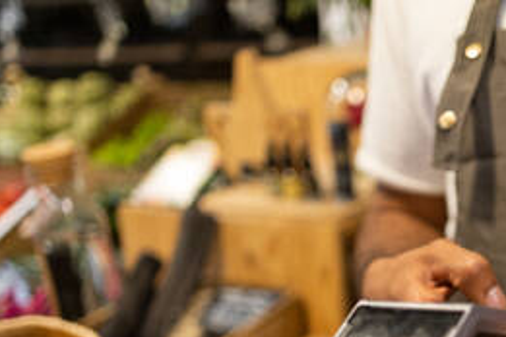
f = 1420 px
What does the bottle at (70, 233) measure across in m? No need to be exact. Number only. 0.1
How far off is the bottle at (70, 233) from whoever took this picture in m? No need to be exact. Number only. 2.1
